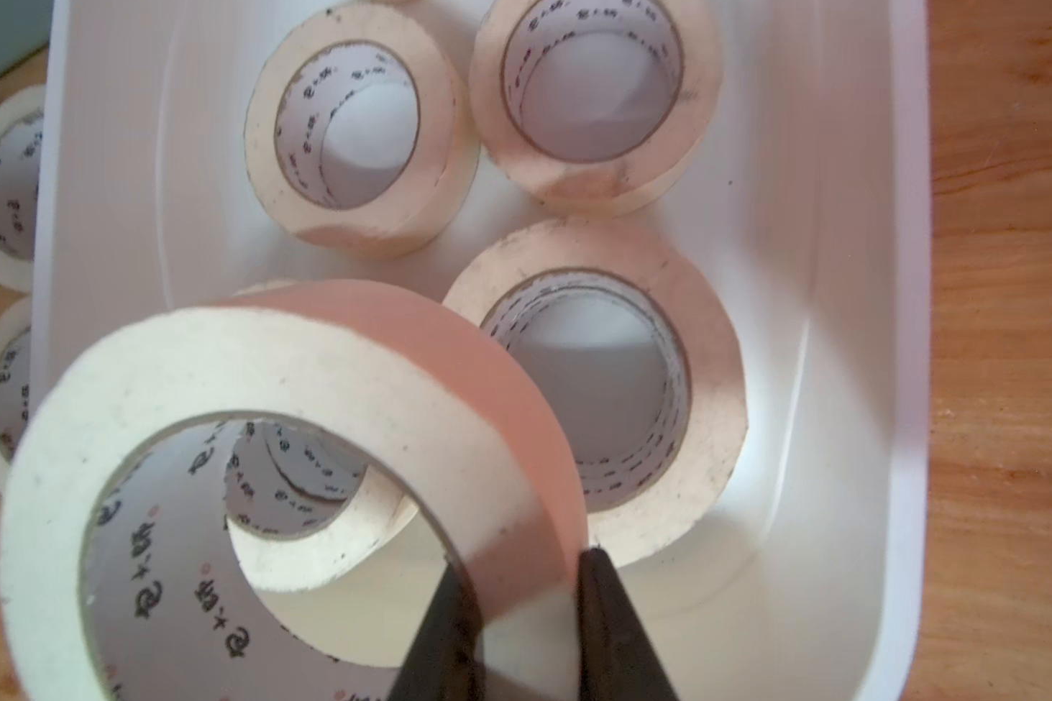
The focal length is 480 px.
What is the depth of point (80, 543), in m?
0.087
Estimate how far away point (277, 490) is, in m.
0.222
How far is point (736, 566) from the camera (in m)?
0.217
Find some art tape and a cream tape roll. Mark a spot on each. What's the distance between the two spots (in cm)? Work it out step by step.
Art tape: at (3, 158), depth ≈ 30.2 cm
Cream tape roll: at (593, 128), depth ≈ 25.0 cm
Difference across the image ≈ 36.3 cm
Depth difference = 30.2 - 25.0 = 5.2 cm
Total distance = √(difference across the image² + depth difference²) = √(36.3² + 5.2²) = 36.7 cm
